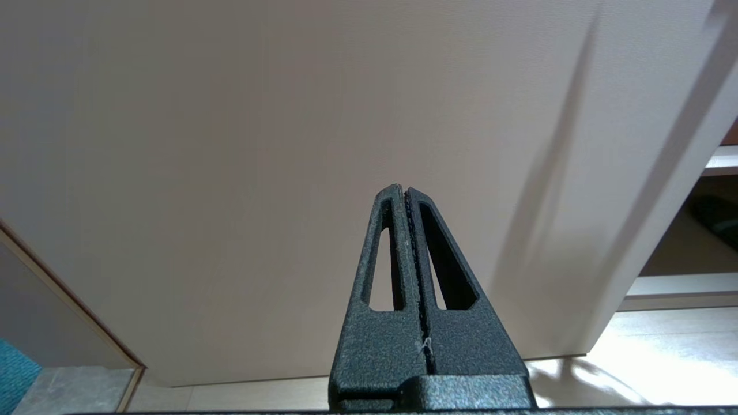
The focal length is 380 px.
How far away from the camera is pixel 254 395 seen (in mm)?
804

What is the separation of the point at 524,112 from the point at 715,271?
2.646ft

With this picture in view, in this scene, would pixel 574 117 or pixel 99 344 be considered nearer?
pixel 574 117

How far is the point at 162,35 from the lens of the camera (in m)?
0.363

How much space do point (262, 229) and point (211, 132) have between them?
0.509 feet

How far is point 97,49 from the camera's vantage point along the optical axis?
370 millimetres

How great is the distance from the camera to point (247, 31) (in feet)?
1.191

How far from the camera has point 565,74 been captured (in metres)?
0.400

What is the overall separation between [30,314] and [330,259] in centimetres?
60.7

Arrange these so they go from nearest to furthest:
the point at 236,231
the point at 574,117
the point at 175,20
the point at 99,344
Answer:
the point at 175,20 < the point at 574,117 < the point at 236,231 < the point at 99,344

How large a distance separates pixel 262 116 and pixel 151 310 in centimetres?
43.6

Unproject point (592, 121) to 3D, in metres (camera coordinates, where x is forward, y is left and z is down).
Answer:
(0.438, -0.265, -0.105)

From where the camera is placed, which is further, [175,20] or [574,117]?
[574,117]

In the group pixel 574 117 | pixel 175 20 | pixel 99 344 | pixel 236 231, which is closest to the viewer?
pixel 175 20

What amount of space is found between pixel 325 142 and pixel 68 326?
2.196 feet

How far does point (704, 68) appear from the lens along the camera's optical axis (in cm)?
40.2

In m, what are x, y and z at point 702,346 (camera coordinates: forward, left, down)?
(0.803, -0.723, 0.291)

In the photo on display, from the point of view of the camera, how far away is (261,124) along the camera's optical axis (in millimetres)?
425

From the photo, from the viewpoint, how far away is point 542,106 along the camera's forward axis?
1.386 ft

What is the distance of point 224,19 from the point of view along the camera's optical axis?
0.356 m

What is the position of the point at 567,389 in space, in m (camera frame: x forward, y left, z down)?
(0.762, -0.410, 0.366)

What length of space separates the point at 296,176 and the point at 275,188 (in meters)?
0.034
